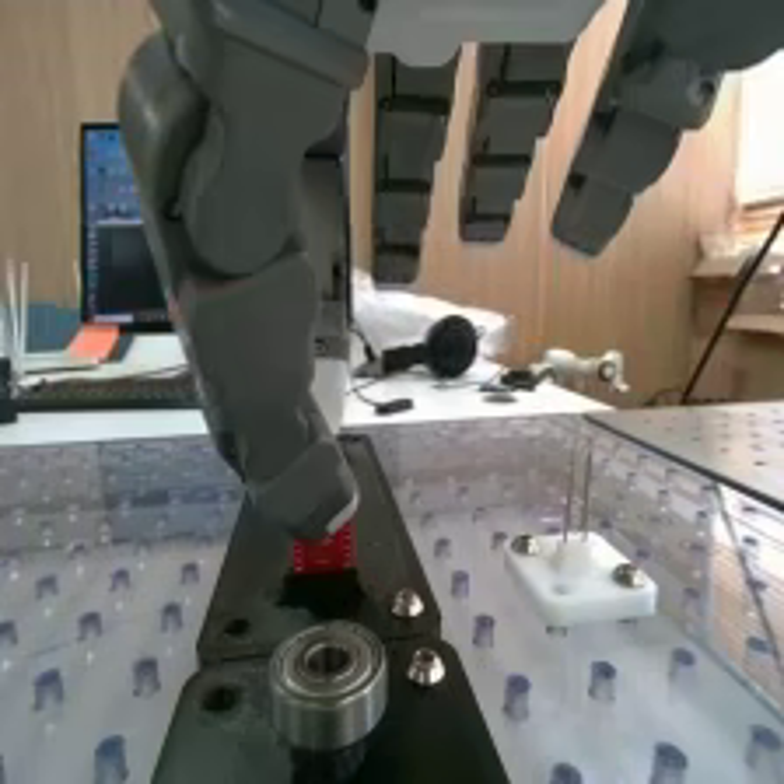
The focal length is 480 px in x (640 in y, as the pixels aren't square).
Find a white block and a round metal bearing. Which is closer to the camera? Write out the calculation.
White block: at (579, 579), depth ~ 15.7 cm
Round metal bearing: at (327, 687), depth ~ 9.0 cm
Depths: 9.0 < 15.7
Closer to the camera: round metal bearing
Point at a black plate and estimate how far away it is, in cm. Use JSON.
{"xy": [264, 586], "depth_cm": 15.4}
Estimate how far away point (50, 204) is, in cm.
232.3
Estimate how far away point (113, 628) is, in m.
0.150
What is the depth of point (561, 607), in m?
0.147
